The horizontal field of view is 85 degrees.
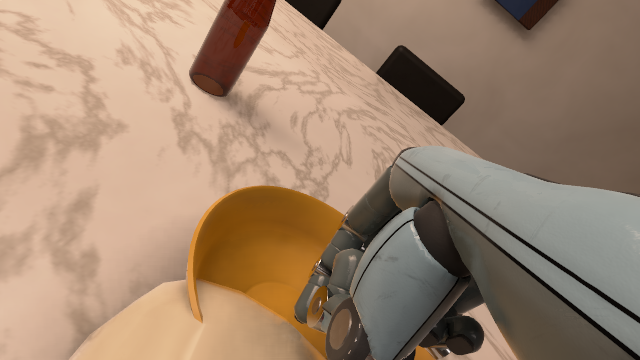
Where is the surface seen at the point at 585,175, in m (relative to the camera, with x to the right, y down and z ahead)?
(1.494, -0.025, 1.971)

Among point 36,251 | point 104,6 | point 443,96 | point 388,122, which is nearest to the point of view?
point 36,251

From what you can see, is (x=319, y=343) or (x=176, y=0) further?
(x=176, y=0)

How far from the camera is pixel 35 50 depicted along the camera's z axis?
0.286m

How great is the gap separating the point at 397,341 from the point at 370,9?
1874mm

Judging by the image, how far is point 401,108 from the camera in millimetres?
1096

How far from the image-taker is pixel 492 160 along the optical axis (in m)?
2.006

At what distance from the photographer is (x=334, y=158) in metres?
0.498

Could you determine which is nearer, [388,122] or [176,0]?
[176,0]

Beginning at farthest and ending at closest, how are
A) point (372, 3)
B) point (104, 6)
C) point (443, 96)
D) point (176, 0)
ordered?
point (372, 3), point (443, 96), point (176, 0), point (104, 6)

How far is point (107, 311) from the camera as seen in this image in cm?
18.0

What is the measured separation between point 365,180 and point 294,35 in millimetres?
570

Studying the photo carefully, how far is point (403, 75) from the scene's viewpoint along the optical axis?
154.5 centimetres

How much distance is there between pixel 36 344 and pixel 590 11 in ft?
7.150

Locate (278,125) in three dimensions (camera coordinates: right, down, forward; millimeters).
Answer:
(-55, -72, 463)

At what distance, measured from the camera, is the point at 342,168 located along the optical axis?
1.606 ft

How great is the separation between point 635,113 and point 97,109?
235.8 cm

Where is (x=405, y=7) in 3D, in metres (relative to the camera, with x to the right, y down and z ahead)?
(0.418, -0.844, 1.713)

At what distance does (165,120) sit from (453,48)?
1766 mm

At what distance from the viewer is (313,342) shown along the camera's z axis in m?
0.236

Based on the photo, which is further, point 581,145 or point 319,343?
point 581,145

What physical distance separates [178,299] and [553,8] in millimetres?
2056

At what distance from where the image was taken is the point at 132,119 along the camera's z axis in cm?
29.7
